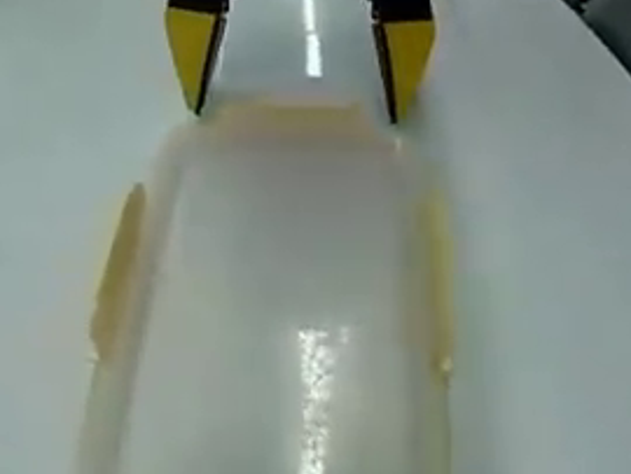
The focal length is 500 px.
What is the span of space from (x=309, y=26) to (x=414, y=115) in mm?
110

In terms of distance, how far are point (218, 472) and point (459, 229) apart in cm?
12.4

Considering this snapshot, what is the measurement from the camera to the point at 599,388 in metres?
0.145

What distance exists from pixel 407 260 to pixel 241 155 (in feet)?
0.284

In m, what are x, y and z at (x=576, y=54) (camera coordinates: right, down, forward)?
(0.177, -0.134, 0.291)

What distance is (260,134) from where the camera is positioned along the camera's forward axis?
22.4cm

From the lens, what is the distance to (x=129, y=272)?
0.176 m

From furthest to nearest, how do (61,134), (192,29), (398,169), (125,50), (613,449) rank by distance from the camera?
(125,50), (61,134), (398,169), (192,29), (613,449)

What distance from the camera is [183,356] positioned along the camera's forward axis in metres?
0.154

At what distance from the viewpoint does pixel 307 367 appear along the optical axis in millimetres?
151

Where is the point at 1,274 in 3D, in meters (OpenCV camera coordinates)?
(-0.133, 0.010, 0.182)

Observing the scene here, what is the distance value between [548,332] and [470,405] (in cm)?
4.2

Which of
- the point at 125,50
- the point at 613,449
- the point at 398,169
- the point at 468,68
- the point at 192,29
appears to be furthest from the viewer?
the point at 125,50

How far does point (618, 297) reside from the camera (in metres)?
0.169

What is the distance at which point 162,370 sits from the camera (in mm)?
151

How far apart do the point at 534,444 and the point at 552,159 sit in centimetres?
13.8

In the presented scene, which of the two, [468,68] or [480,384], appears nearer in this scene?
[480,384]

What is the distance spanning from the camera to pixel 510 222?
0.191 meters

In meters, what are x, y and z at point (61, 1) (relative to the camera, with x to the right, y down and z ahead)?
(-0.225, -0.239, 0.390)

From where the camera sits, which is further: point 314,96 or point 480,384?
point 314,96

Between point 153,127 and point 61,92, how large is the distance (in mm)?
90

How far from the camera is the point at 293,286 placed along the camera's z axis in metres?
0.171

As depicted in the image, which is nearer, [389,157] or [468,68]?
[389,157]
